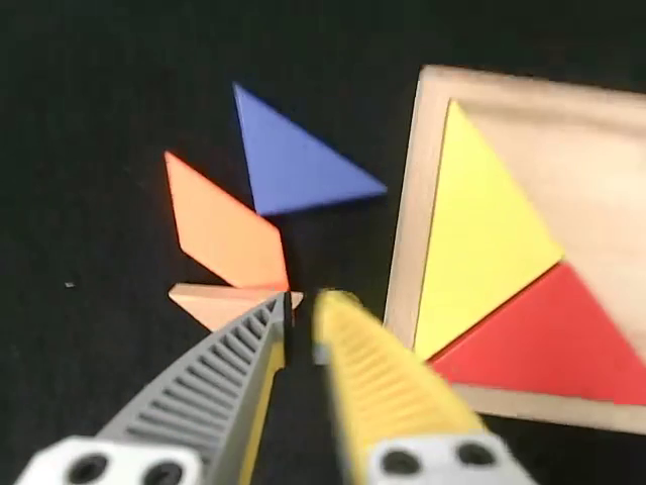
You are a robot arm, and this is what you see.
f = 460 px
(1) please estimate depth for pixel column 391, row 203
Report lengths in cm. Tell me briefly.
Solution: The estimated depth of pixel column 391, row 203 from the camera is 16.6 cm.
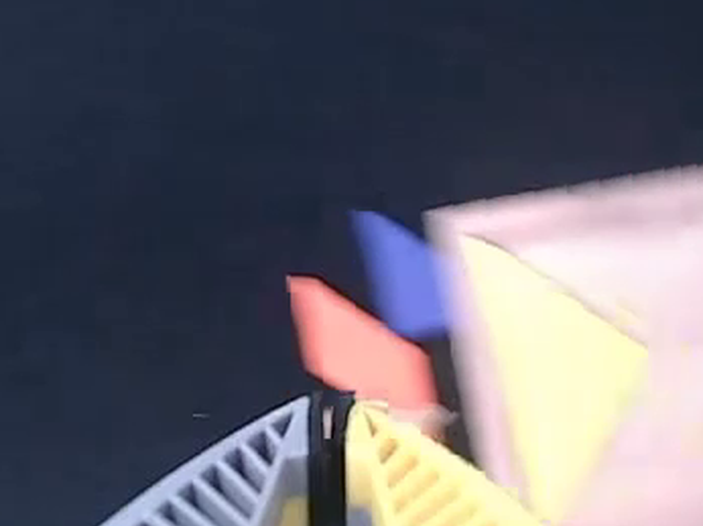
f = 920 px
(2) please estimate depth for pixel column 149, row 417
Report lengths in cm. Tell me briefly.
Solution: The estimated depth of pixel column 149, row 417 from the camera is 32.4 cm.
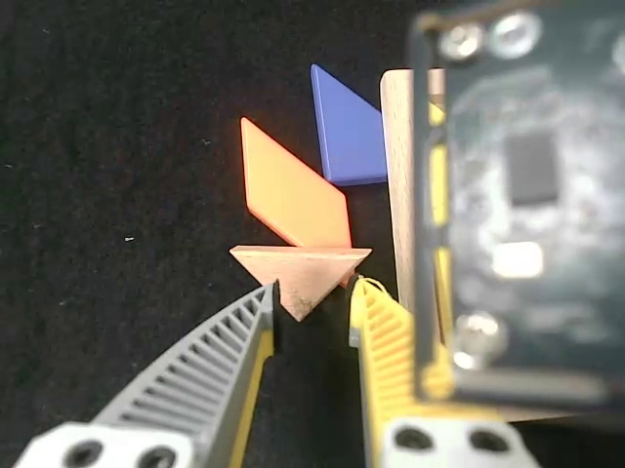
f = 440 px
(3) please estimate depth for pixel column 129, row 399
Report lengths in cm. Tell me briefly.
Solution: The estimated depth of pixel column 129, row 399 from the camera is 8.7 cm.
